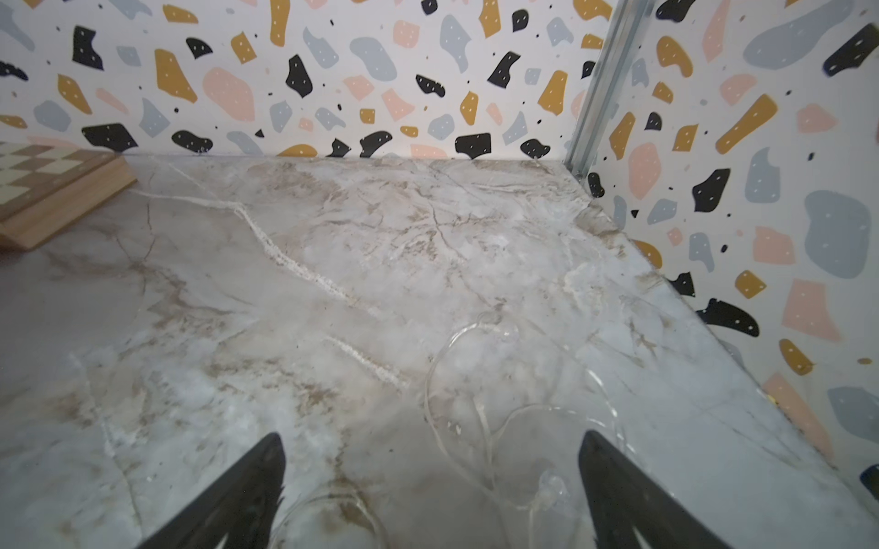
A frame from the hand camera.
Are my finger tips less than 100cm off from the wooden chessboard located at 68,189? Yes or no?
yes

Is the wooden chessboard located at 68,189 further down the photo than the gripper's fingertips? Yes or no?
no

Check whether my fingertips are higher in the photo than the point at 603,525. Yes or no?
yes

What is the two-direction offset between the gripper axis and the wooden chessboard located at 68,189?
left: 33.3cm, then up: 2.6cm

